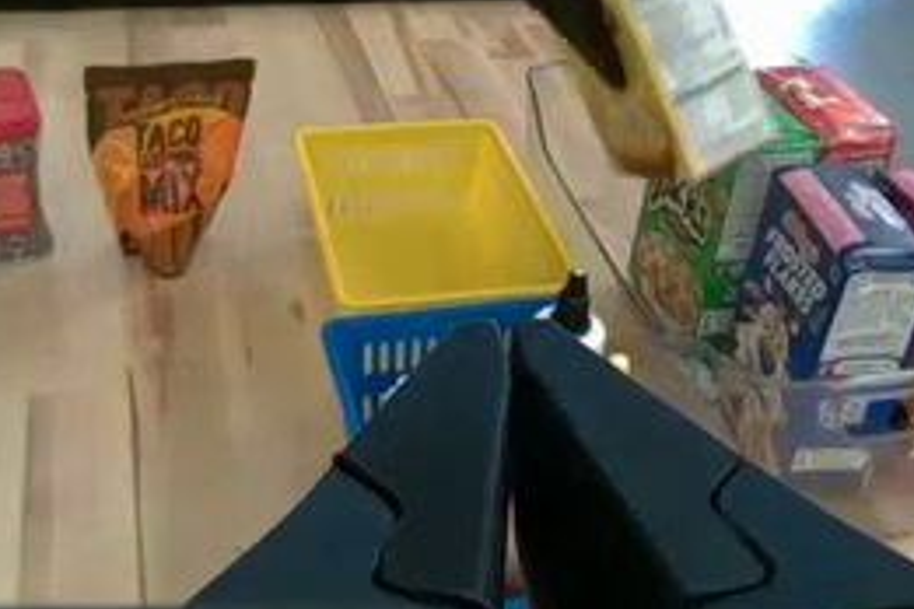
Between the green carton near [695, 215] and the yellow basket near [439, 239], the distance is 15.3 cm.
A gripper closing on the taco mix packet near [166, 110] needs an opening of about 6.8 cm.
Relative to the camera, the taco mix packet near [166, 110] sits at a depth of 54.6 cm.
